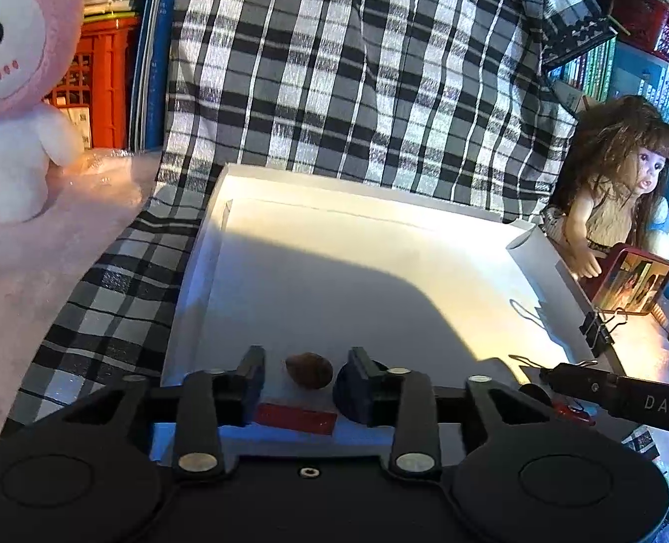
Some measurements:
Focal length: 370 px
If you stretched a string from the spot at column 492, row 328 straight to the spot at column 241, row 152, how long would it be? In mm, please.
~234 mm
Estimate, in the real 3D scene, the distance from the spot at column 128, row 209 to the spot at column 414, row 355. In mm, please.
~230 mm
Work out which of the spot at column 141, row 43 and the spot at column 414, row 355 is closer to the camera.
the spot at column 414, row 355
